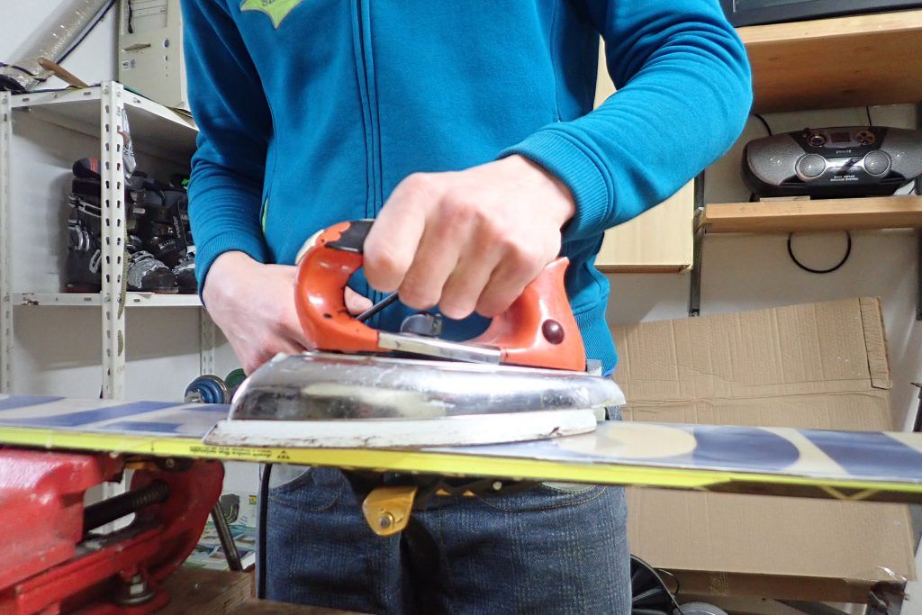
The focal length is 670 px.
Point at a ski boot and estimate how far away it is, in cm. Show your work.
Pixel: (168, 230)
Endpoints: (152, 179), (189, 293)
Size in pixels = sqrt((189 - 152)^2 + (293 - 179)^2) = 120 px
Physical size: about 26.4 cm
Distance = focal length * physical size / size in pixels = 670 * 26.4 / 120 = 147.4 cm
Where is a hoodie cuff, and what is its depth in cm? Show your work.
Pixel: (573, 176)
Endpoints: (537, 131), (605, 227)
Size in pixels = sqrt((605 - 537)^2 + (227 - 131)^2) = 118 px
Physical size: about 9.3 cm
Distance = focal length * physical size / size in pixels = 670 * 9.3 / 118 = 52.8 cm
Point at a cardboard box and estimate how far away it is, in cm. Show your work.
Pixel: (766, 394)
Endpoints: (736, 314), (799, 597)
Size in pixels = sqrt((799 - 736)^2 + (597 - 314)^2) = 290 px
Physical size: about 58.9 cm
Distance = focal length * physical size / size in pixels = 670 * 58.9 / 290 = 136.1 cm
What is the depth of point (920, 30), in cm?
114.1
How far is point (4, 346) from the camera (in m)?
1.290
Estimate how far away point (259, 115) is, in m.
0.848
